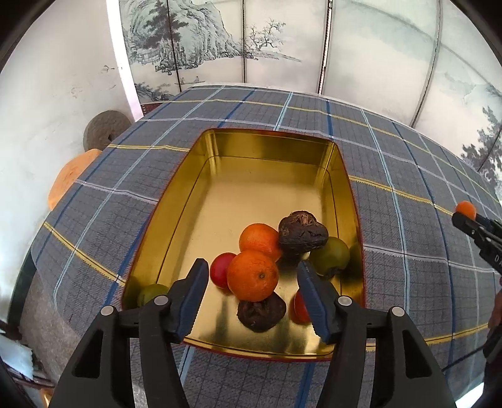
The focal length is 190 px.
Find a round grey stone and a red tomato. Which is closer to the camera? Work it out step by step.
Round grey stone: at (109, 125), depth ≈ 106.6 cm
Red tomato: at (222, 261), depth ≈ 15.2 cm
Comparison: 15.2 < 106.6
Closer to the camera: red tomato
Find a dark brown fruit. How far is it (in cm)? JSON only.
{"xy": [259, 316], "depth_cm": 12.9}
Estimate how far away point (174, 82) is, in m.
1.065
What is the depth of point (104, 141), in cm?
107.4
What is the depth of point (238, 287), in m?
0.125
